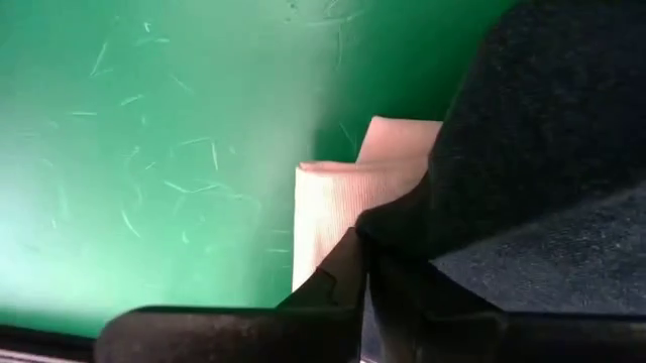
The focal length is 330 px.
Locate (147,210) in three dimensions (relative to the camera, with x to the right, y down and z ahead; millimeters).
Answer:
(-94, 13, 171)

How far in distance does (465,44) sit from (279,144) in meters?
0.081

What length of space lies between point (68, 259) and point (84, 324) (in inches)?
2.86

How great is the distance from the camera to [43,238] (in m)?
0.191

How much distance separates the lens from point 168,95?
5.27 inches

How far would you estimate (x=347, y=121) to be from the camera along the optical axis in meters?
0.134

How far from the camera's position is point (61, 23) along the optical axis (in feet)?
0.398

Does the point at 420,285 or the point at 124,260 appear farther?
the point at 124,260

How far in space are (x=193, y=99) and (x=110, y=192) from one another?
0.075m

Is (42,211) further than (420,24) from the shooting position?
Yes

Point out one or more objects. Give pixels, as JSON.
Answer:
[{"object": "tote bag", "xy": [333, 197]}]

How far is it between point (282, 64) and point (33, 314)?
0.268m

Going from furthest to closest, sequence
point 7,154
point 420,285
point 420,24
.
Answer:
point 7,154 > point 420,24 > point 420,285

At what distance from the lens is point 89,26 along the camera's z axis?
0.121 m

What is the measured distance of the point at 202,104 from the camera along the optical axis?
13.5 centimetres

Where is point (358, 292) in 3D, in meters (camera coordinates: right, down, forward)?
(0.006, 0.021, 0.064)

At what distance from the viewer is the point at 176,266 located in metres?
0.195

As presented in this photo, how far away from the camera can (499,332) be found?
0.034 meters
